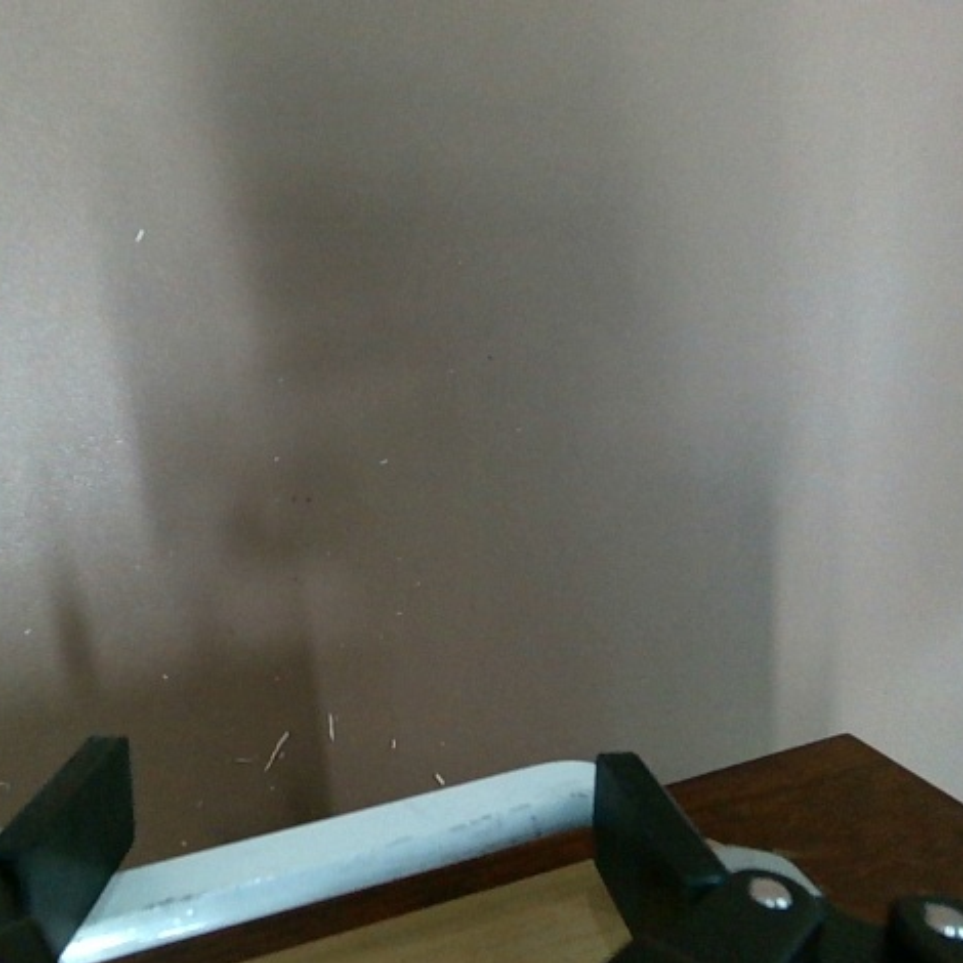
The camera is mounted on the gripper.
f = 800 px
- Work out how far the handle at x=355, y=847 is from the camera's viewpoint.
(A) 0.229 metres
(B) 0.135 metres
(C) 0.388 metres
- (B)
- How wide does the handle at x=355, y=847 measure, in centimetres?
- 1.3 centimetres
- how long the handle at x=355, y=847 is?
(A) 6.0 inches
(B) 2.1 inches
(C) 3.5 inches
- (C)
